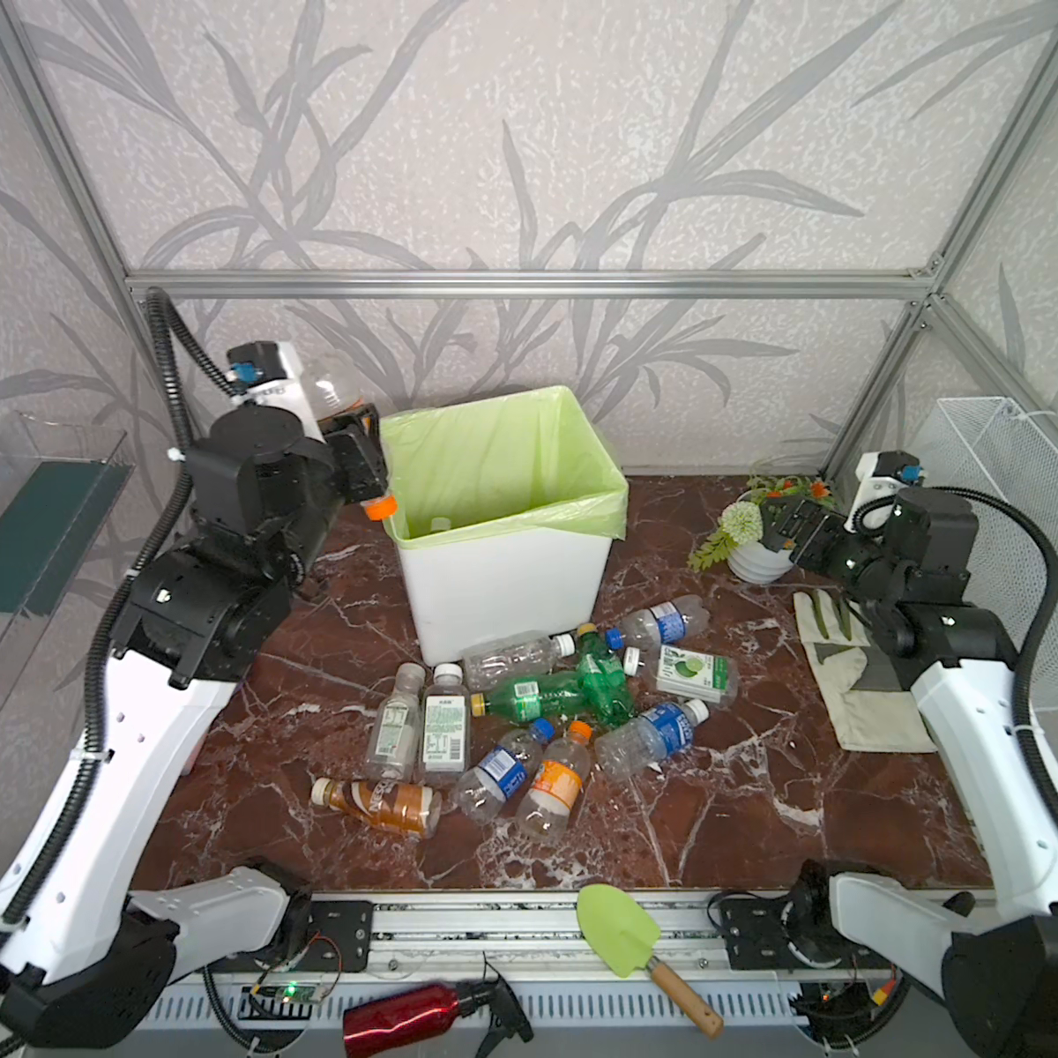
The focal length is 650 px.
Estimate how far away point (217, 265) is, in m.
0.96
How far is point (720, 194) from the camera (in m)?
0.90
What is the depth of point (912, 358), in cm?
104.9
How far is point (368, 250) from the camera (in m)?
0.95
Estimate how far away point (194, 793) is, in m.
0.86
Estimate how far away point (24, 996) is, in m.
0.35
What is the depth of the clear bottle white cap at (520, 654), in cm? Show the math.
Edge pixels: (463, 671), (576, 636)
Physical size ≈ 17.4 cm
Size in pixels = √((576 − 463)² + (671 − 636)²) = 118 px
Depth = focal length × physical size ÷ size in pixels = 650 × 17.4 ÷ 118 = 95.8 cm
